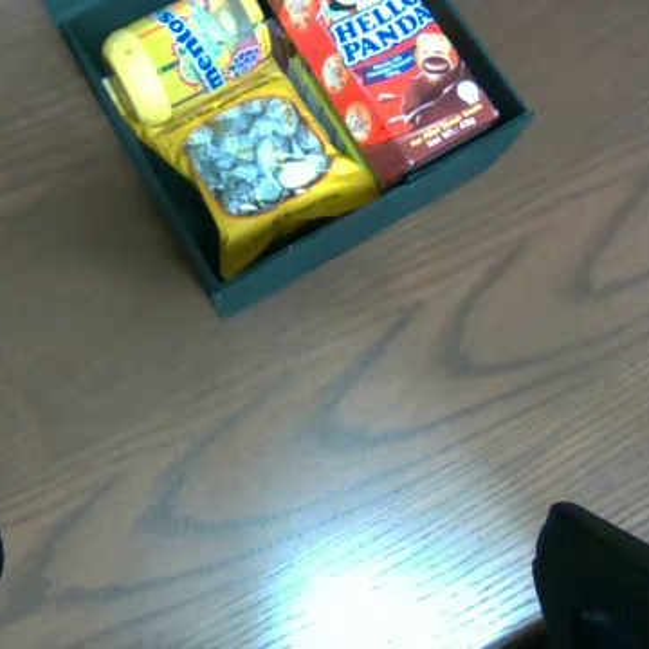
The yellow packet at x=244, y=143 on the left side of the tool? Write 1 for yes and 0 for no.

1

Does the TCP fall short of the yellow packet at x=244, y=143 after 10 centimeters along its heading? Write 1 for yes and 0 for no.

1

My camera shows the yellow packet at x=244, y=143; should I move up or down in this frame to point straight at it? Reply in plain English.

Needs to go up.

